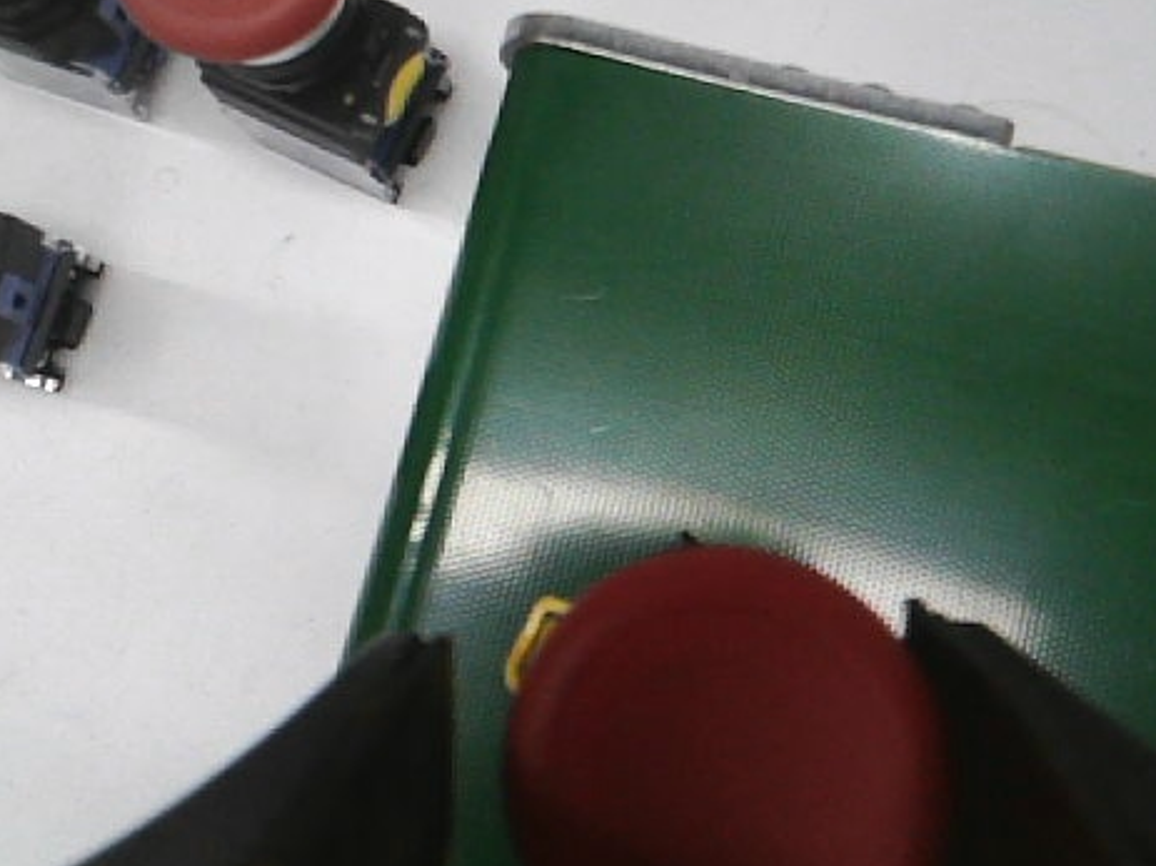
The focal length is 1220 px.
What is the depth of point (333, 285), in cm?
26.0
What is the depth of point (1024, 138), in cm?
26.2
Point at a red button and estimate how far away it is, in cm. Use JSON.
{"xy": [725, 779], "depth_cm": 10.5}
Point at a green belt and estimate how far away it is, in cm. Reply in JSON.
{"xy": [994, 383], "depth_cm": 18.5}
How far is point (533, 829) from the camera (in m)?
0.106
